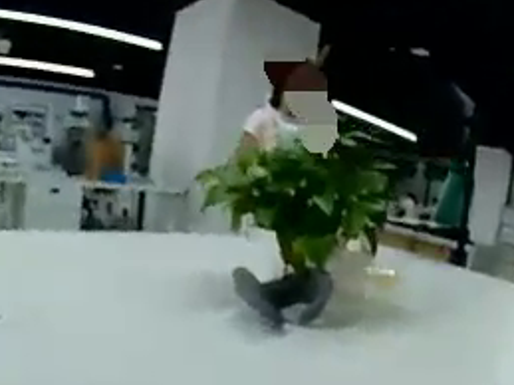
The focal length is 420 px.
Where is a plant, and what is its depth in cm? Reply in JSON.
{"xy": [320, 201], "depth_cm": 67.0}
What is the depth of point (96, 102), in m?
5.126
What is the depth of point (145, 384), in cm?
42.5
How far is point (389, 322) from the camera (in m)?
0.758
